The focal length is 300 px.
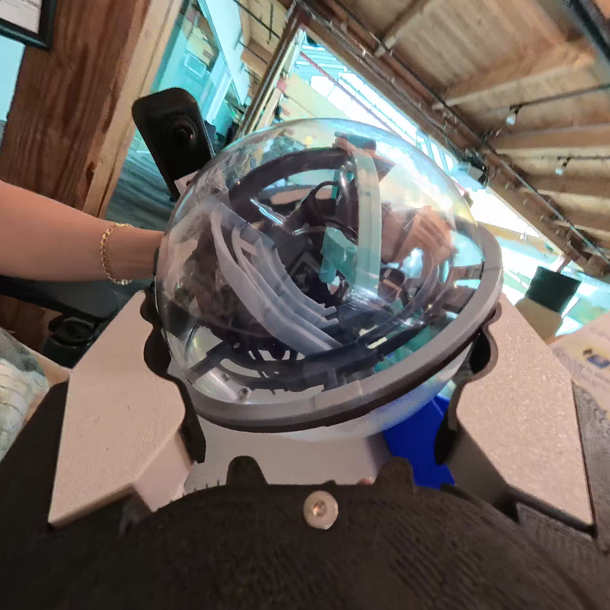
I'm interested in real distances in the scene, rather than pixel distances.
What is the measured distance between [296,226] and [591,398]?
0.102m

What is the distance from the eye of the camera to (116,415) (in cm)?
7.2

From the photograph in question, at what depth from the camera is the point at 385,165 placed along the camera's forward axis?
0.120m

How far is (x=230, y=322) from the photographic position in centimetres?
11.1

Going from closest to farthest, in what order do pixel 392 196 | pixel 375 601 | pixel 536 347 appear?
pixel 375 601
pixel 536 347
pixel 392 196

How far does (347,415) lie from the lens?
9.4 cm

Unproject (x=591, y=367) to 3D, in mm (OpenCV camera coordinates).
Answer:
(489, 106, 482)

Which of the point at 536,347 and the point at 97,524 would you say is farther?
the point at 536,347

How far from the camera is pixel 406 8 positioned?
372.0cm

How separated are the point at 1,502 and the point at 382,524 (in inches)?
2.65

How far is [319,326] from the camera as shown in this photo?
104mm

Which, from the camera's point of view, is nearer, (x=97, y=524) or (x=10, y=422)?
(x=97, y=524)

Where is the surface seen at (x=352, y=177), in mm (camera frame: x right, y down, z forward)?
(20, -52, 118)

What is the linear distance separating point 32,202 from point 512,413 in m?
0.418

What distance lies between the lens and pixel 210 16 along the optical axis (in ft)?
15.440

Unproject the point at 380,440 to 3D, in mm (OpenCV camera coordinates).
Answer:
(111, 193, 425)

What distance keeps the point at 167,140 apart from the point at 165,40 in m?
0.801

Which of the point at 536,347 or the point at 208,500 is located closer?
the point at 208,500

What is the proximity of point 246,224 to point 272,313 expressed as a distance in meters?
0.038

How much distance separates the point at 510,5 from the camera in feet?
9.193

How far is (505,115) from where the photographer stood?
434.6 cm

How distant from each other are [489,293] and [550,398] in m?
0.042

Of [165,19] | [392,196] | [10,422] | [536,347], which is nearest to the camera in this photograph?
[536,347]
